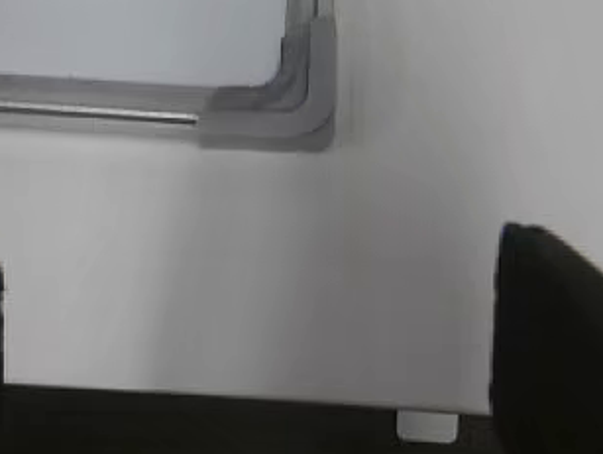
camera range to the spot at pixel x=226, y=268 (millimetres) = 328
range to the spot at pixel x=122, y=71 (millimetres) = 335
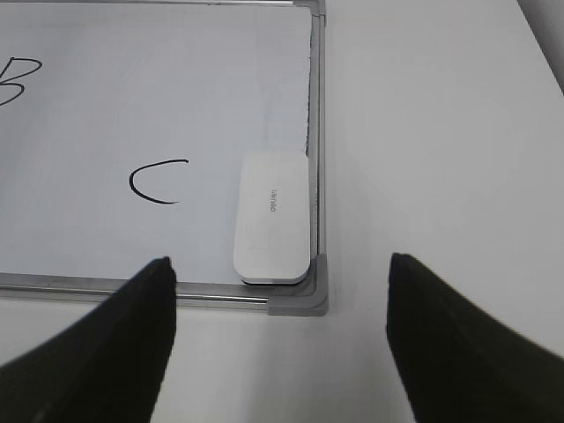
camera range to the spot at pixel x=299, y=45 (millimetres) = 552
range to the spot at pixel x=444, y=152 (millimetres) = 447
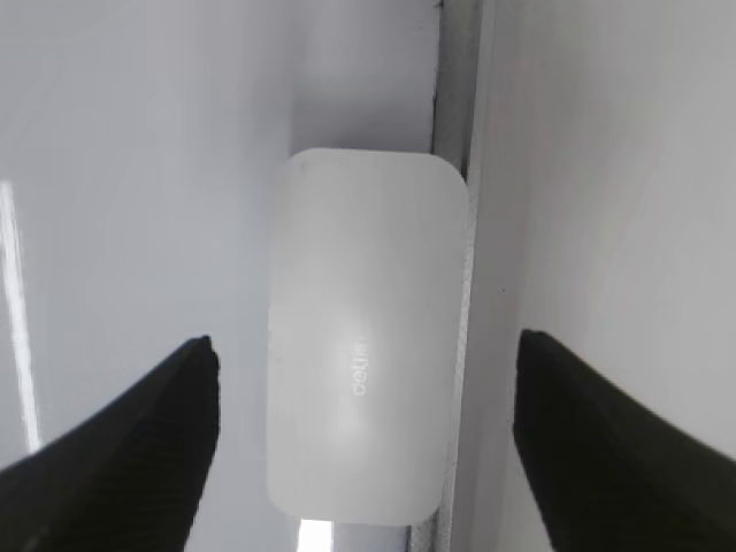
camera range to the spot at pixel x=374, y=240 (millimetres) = 198
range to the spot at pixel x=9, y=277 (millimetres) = 223
